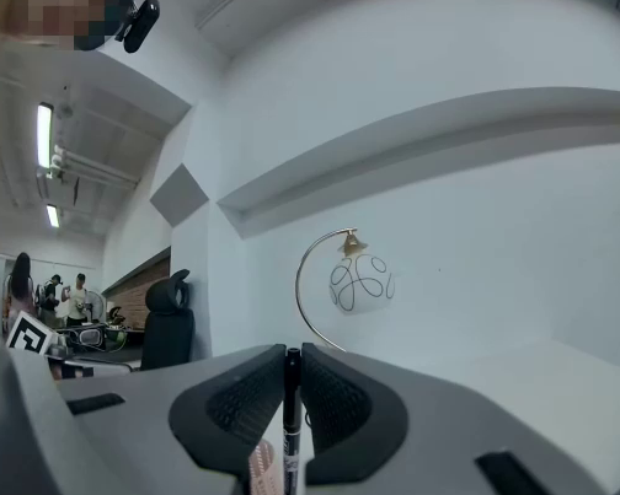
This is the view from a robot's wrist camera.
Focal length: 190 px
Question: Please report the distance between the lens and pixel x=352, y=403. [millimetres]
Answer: 61 millimetres

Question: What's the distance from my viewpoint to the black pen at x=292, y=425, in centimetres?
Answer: 9.3 centimetres

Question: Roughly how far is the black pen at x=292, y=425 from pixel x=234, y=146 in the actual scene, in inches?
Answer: 39.3 inches

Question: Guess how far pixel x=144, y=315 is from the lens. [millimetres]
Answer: 1467 millimetres

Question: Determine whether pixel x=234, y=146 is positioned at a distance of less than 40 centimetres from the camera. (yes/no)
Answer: no

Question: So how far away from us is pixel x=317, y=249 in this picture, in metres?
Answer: 0.691 metres

